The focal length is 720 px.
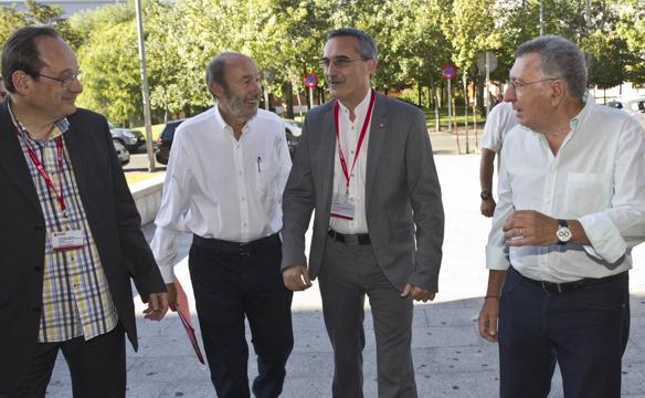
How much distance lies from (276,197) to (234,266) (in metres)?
0.44

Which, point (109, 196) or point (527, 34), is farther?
point (527, 34)

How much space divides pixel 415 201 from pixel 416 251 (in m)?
0.23

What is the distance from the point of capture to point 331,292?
3482 mm

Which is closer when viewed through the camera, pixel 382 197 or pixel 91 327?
pixel 91 327

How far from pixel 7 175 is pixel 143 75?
1774 cm

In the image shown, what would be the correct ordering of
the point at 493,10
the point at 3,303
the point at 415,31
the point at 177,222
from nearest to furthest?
the point at 3,303 < the point at 177,222 < the point at 493,10 < the point at 415,31

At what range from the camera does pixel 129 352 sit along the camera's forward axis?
5161 mm

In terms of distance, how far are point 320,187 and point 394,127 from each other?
446 mm

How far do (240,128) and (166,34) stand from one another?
130 ft

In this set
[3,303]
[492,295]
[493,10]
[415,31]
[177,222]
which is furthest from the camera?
[415,31]

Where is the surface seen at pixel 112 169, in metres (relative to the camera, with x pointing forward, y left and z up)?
(2.94, 0.86, 0.12)

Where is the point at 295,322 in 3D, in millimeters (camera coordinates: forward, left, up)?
(5754, 216, -985)

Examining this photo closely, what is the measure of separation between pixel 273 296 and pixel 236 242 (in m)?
0.35

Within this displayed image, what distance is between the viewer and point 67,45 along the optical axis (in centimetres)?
277

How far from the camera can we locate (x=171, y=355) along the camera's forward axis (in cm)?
506

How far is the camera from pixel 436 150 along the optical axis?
23.9 metres

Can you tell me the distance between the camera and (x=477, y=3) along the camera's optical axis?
89.2 ft

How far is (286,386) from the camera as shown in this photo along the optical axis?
4418 mm

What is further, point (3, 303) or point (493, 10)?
point (493, 10)

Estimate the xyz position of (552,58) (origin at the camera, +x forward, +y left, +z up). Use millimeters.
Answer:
(2557, -819, 501)

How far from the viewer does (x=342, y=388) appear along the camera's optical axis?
3553 mm

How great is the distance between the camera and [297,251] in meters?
3.38
